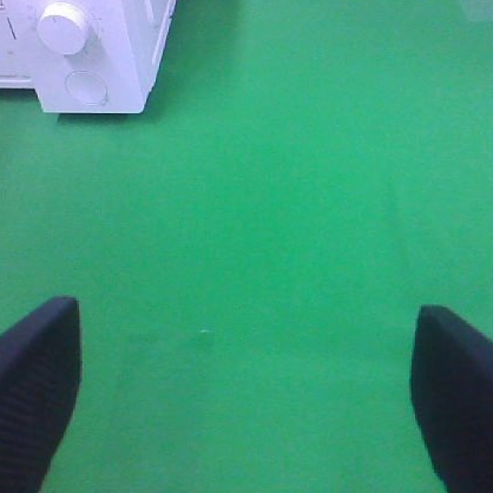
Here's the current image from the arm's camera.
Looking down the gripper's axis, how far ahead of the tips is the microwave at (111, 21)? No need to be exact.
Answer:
~37 centimeters
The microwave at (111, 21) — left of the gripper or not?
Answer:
Yes
